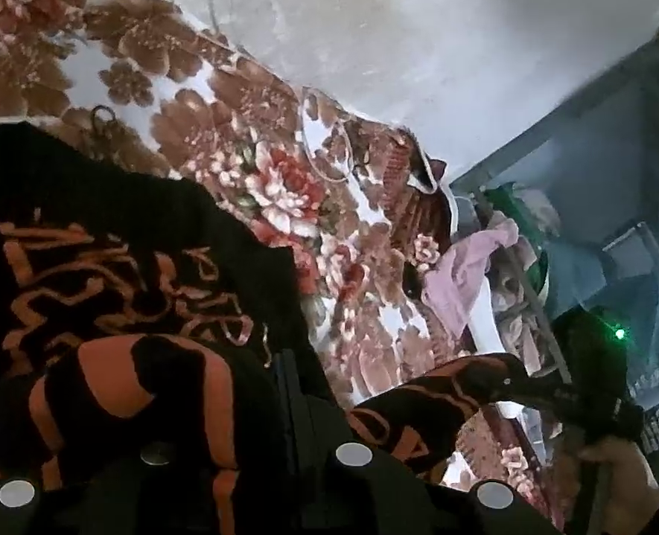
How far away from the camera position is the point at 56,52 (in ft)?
1.565

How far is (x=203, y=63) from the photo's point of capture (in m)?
0.672

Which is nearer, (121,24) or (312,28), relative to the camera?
(121,24)

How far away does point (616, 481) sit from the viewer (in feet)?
1.090

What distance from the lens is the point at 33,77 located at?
1.433 ft

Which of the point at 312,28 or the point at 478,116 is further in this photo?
the point at 478,116

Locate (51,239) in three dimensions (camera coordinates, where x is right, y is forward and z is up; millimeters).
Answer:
(-225, 322, 22)

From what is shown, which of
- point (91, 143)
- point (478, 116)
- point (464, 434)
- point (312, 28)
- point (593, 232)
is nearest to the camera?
point (91, 143)

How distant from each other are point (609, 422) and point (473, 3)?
85.1cm

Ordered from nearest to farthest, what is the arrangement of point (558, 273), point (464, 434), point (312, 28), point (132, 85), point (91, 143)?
point (91, 143) < point (132, 85) < point (312, 28) < point (464, 434) < point (558, 273)

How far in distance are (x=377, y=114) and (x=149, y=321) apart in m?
0.855

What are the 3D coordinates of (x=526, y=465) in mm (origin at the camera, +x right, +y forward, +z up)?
(520, 1014, -496)

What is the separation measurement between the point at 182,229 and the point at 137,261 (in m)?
0.115

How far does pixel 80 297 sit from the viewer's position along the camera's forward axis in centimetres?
32.0

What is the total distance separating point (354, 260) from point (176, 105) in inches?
17.26

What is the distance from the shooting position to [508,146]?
1.361m

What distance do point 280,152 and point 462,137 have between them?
2.239 ft

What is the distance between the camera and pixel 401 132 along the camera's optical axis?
3.649ft

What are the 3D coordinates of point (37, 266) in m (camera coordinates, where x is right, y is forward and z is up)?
(-0.224, 0.302, 0.000)

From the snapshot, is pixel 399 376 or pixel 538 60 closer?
pixel 399 376

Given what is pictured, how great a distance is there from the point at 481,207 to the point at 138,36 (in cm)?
113.3

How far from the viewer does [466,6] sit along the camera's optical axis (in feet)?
2.736

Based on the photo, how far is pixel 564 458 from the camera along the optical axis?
364mm
